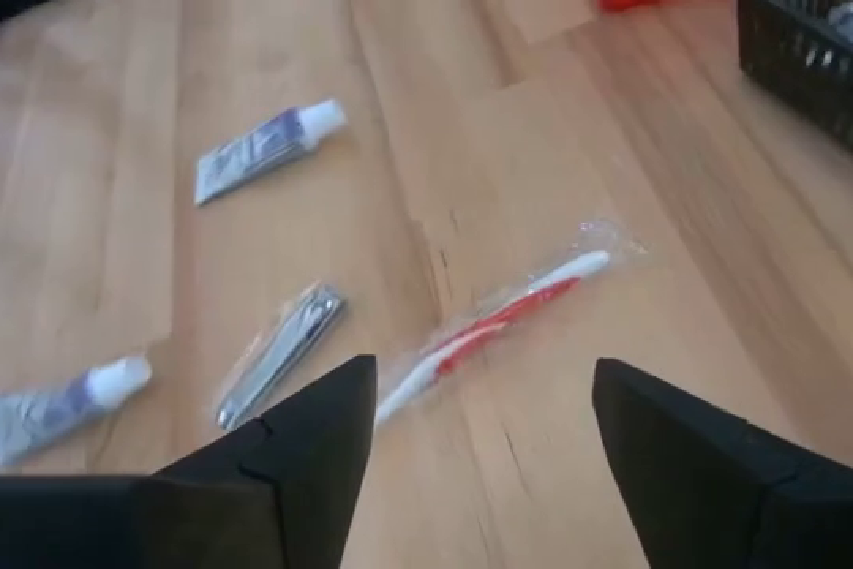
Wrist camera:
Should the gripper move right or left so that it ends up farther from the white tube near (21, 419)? right
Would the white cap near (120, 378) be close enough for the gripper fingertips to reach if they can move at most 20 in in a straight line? yes
